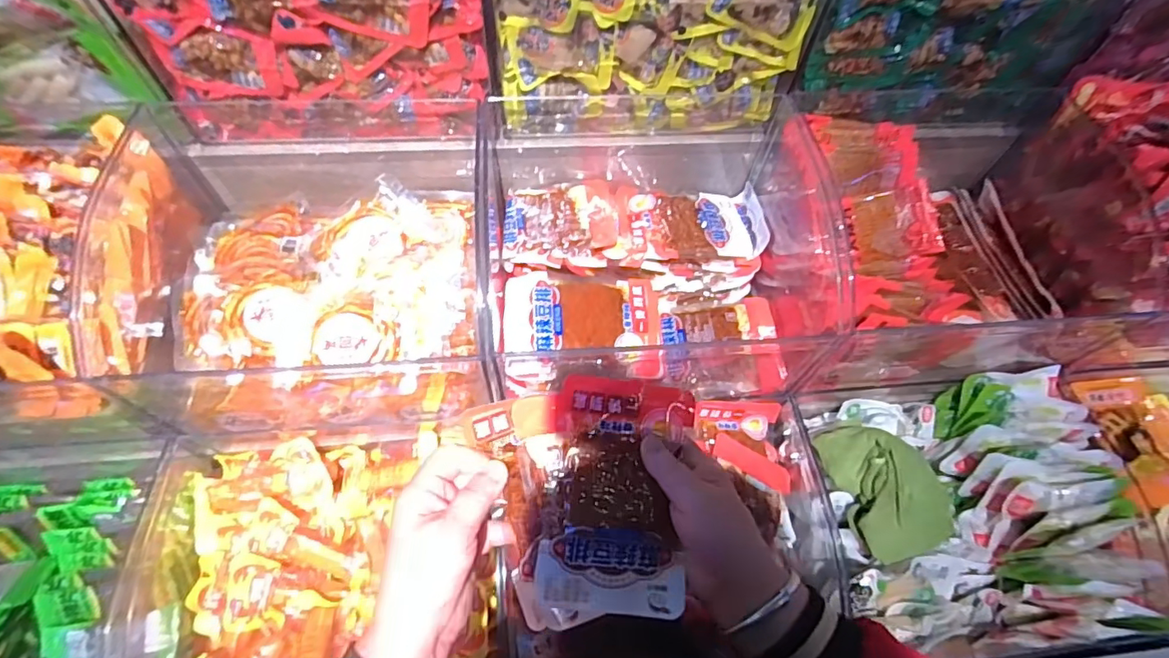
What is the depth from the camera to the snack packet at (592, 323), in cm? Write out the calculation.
Opposite edges: (501, 316), (660, 329)
True span parallel to the image plane ≈ 15.0 cm
Span in the image = sqrt((660 - 501)^2 + (329 - 316)^2) = 160 px
Focal length ≈ 530 px
Depth = focal length * true span / span in the image = 530 * 15.0 / 160 = 49.7 cm
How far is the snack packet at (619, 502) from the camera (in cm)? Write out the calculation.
Opposite edges: (617, 378), (606, 615)
True span parallel to the image plane ≈ 15.7 cm
Span in the image = sqrt((617 - 606)^2 + (615 - 378)^2) = 237 px
Depth = focal length * true span / span in the image = 530 * 15.7 / 237 = 35.1 cm
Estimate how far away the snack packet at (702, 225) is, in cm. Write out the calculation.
Opposite edges: (618, 227), (766, 221)
True span parallel to the image plane ≈ 16.6 cm
Span in the image = sqrt((766 - 618)^2 + (227 - 221)^2) = 148 px
Depth = focal length * true span / span in the image = 530 * 16.6 / 148 = 59.4 cm
